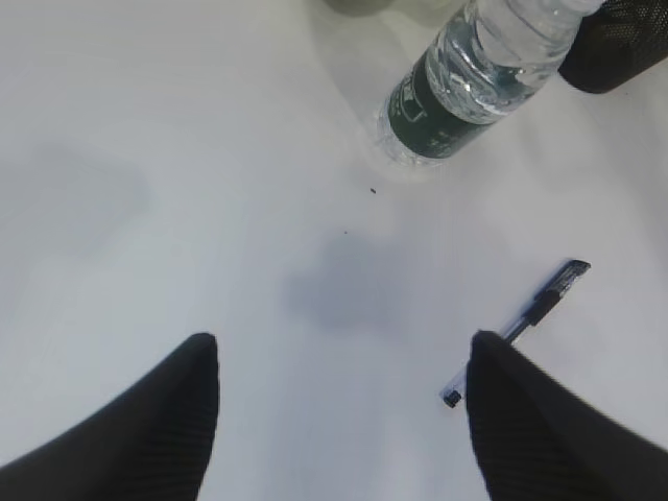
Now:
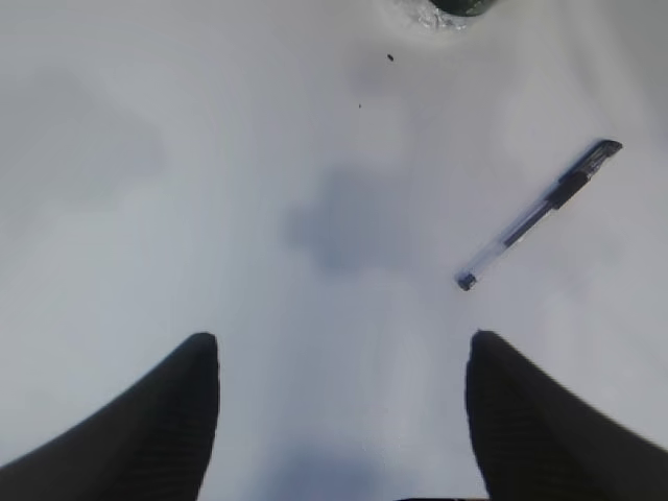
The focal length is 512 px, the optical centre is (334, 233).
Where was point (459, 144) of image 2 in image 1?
[438, 266]
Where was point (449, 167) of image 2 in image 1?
[430, 287]
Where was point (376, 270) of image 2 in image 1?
[364, 389]
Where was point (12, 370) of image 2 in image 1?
out of view
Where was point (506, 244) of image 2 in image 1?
hidden
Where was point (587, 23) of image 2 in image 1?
[547, 157]
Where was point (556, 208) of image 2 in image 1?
[533, 324]
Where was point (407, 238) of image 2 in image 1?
[393, 356]
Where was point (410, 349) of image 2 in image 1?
[399, 469]
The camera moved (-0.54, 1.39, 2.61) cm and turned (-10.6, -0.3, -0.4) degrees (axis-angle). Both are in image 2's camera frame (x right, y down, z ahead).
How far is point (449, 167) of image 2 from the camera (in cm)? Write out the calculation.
Match in image 1: (430, 287)
Lens distortion: small
With the camera's turn undone = (430, 287) rotated by (10.6, 0.3, 0.4) degrees = (432, 193)
Disparity in y = 193 − 167 = 26 px
Pixels from centre = 193 − 233 = -40 px
Depth = (focal length × move down − pixels from centre × move ahead) / disparity = (512 × 1.39 − (-40) × 2.61) / 26 = (711.68 − (-104.4)) / 26 = 816.08 / 26 = 31.4 cm
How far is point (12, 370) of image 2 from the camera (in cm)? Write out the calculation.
Match in image 1: out of view, so can't triangulate
Depth ≈ 25.3 cm
